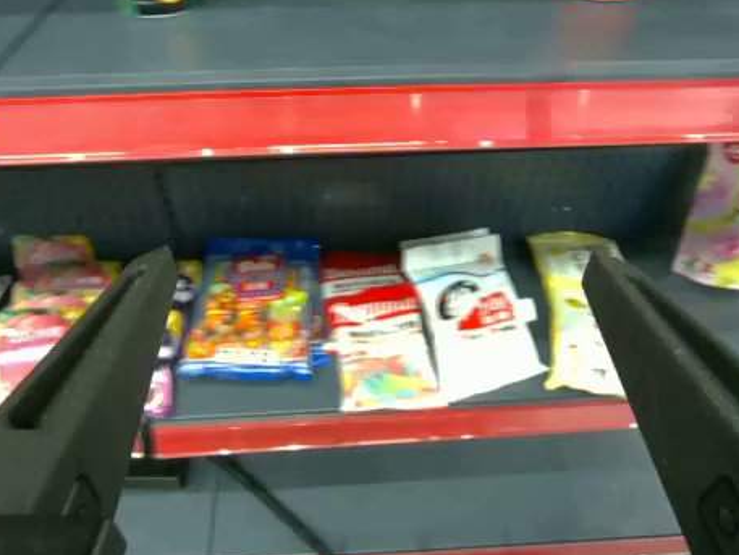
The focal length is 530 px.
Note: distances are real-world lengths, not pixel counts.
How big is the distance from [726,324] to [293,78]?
71.6 cm

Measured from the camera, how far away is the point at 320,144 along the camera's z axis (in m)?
0.344

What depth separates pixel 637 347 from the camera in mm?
108

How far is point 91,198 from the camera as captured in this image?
0.718 m

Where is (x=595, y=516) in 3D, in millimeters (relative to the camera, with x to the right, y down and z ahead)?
(401, 427, 948)

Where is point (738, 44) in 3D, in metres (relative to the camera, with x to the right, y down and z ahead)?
(0.259, -0.164, 0.390)

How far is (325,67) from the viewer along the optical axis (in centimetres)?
34.9

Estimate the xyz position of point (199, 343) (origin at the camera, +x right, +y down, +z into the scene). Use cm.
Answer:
(-21.3, 8.4, 64.9)

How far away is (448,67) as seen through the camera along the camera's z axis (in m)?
0.353

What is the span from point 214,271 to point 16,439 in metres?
0.678

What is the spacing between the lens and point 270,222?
0.776 m

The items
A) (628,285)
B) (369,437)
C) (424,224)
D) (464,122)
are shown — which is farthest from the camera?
(424,224)

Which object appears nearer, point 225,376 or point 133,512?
point 225,376

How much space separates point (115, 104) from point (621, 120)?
1.068ft

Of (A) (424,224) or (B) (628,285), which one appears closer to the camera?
(B) (628,285)

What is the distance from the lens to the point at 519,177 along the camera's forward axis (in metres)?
0.774

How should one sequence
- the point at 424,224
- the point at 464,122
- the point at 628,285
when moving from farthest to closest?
the point at 424,224, the point at 464,122, the point at 628,285

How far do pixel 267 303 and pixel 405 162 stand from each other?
0.268 m

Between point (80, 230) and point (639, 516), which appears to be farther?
point (639, 516)

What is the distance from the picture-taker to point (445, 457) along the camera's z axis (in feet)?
3.281

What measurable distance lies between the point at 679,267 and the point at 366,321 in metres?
0.494

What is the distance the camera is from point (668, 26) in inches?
16.34

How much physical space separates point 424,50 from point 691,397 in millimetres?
332
